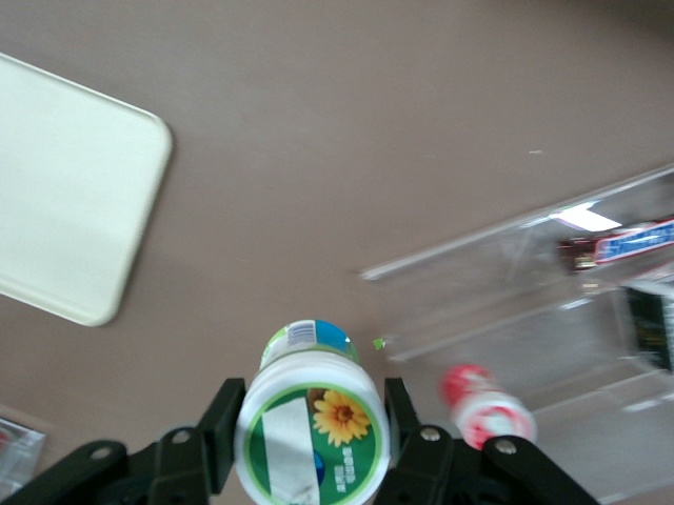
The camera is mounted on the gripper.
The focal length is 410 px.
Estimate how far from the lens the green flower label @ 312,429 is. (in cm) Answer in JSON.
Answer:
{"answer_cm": 13.5}
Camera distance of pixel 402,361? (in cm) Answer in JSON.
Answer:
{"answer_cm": 49.0}
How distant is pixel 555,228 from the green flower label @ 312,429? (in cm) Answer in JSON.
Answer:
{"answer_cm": 43.4}
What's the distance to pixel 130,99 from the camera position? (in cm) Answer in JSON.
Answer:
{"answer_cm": 46.9}
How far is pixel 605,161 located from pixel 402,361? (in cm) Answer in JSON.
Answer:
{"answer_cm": 33.2}
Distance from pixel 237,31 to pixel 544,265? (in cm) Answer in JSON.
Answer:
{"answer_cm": 44.8}
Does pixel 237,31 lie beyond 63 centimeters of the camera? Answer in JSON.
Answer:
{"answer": false}
